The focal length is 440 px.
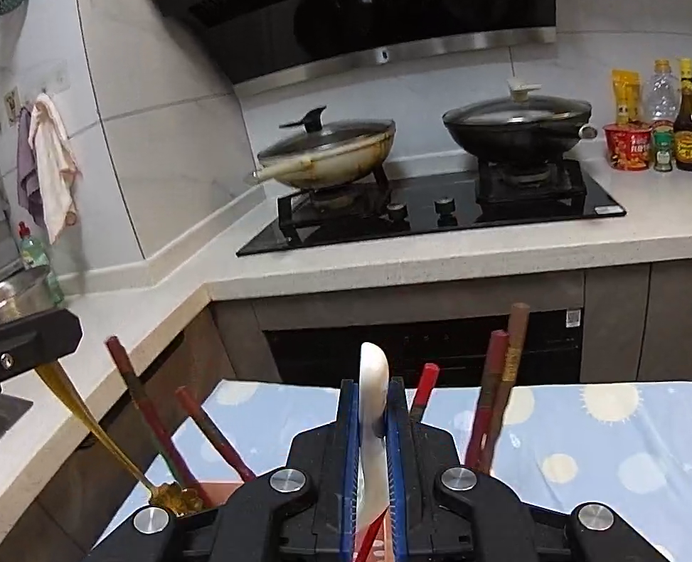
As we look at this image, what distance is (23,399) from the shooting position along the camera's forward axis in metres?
0.54

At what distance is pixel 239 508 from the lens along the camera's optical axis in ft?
0.23

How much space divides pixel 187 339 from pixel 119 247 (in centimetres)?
27.9

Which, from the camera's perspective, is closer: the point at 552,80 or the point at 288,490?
the point at 288,490

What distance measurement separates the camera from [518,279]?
0.67 metres

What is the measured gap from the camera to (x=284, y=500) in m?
0.07

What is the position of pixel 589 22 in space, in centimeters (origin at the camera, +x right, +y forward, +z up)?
(63.2, 89.1, 69.3)

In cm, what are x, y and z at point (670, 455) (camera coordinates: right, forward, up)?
(29.8, 30.4, -16.3)

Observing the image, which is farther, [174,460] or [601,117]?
[601,117]

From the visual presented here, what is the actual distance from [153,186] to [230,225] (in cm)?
28.9

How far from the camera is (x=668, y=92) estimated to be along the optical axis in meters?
0.82

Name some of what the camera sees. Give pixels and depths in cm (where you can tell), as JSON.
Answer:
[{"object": "gold spoon", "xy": [101, 437]}, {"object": "white spoon handle", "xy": [373, 398], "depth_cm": 11.5}]

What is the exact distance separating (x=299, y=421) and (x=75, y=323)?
0.36 m

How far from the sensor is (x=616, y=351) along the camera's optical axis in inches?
26.76

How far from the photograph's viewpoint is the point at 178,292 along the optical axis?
2.614 feet

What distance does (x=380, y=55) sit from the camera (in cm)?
103.9

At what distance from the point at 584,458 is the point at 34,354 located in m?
0.41

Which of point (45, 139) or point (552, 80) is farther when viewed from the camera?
point (552, 80)
